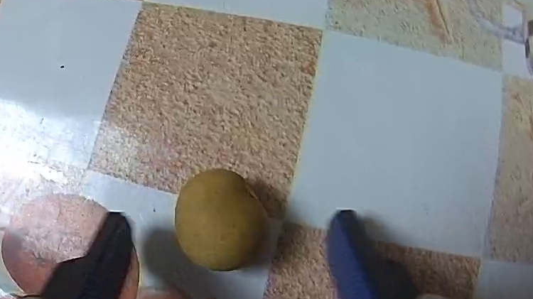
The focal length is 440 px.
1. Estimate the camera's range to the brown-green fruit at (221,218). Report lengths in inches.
The brown-green fruit at (221,218) sits about 4.3 inches away.
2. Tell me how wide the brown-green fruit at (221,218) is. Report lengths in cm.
About 2.4 centimetres.
